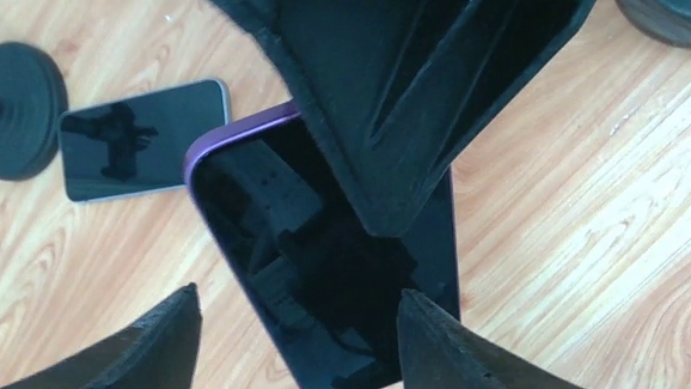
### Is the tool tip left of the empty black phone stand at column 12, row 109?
no

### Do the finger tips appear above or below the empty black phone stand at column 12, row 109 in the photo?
The finger tips appear below the empty black phone stand at column 12, row 109 in the photo.

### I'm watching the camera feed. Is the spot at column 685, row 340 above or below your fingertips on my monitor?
In the image, the spot at column 685, row 340 is below the fingertips.

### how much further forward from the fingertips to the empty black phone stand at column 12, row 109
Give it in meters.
0.254 m in the pointing direction.

